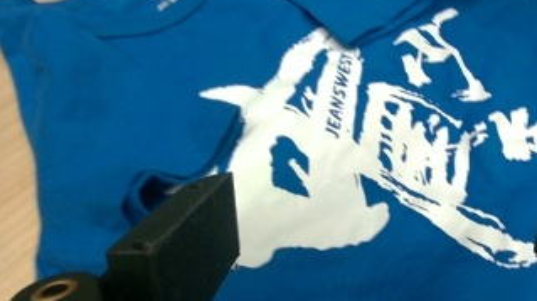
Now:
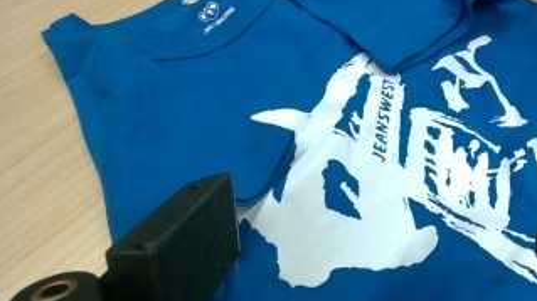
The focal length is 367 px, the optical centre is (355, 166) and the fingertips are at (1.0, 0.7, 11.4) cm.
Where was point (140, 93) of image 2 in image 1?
[80, 70]
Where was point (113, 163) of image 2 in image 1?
[48, 142]
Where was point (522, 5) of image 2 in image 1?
out of view
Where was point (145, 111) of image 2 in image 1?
[85, 89]
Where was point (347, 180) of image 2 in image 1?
[297, 157]
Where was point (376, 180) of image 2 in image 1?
[327, 157]
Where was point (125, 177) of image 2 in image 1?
[58, 155]
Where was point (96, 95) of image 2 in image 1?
[36, 73]
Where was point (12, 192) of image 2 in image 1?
out of view
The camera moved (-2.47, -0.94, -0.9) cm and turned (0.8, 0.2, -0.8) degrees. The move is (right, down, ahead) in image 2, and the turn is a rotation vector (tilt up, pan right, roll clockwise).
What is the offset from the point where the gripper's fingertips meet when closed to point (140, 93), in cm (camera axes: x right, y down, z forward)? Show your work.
Same point in image 1: (80, 70)
Lens distortion: small
With the camera's turn undone = (80, 70) rotated by (-0.8, -0.2, 0.8) degrees = (80, 71)
Shift in x = 80 − 140 = -60 px
Pixels from centre = 80 − 355 = -275 px
Depth = (focal length × move right − pixels from centre × move ahead) ÷ shift = (367 × (-2.47) − (-275) × (-0.9)) ÷ (-60) = (-906.49 − 247.5) ÷ (-60) = -1153.99 ÷ (-60) = 19.2 cm
Right of the camera = (x − centre x) × depth ÷ focal length = (140 − 355) × 19.2 ÷ 367 = -11.2 cm
Down from the camera = (y − centre y) × depth ÷ focal length = (93 − 166) × 19.2 ÷ 367 = -3.8 cm
From the fingertips = (right, down, depth) − fingertips = (-11.2, -3.8, 19.2) − (1.0, 0.7, 11.4) = (-12.2, -4.5, 7.8) cm
Between the fingers? no
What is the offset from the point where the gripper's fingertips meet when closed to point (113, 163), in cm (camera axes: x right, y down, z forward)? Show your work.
Same point in image 1: (48, 142)
Lens distortion: small
With the camera's turn undone = (48, 142) rotated by (-0.8, -0.2, 0.8) degrees = (46, 143)
Shift in x = 46 − 113 = -67 px
Pixels from centre = 46 − 355 = -309 px
Depth = (focal length × move right − pixels from centre × move ahead) ÷ shift = (367 × (-2.47) − (-309) × (-0.9)) ÷ (-67) = (-906.49 − 278.1) ÷ (-67) = -1184.59 ÷ (-67) = 17.7 cm
Right of the camera = (x − centre x) × depth ÷ focal length = (113 − 355) × 17.7 ÷ 367 = -11.7 cm
Down from the camera = (y − centre y) × depth ÷ focal length = (163 − 166) × 17.7 ÷ 367 = -0.1 cm
From the fingertips = (right, down, depth) − fingertips = (-11.7, -0.1, 17.7) − (1.0, 0.7, 11.4) = (-12.7, -0.8, 6.3) cm
Between the fingers? no
